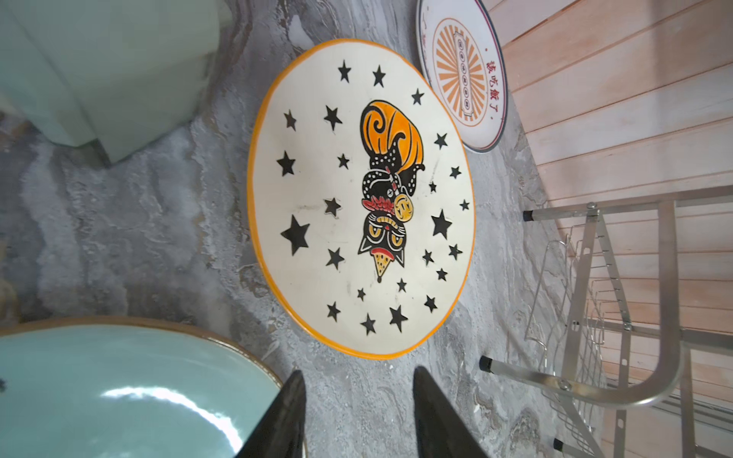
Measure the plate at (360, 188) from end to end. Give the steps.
Physical size ~ 20.4 cm
Edges: (361, 41), (361, 356)
Apparent size = 356 - 41 = 315 px
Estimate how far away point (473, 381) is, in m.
0.30
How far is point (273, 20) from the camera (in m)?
0.17
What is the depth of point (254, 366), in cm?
13.3
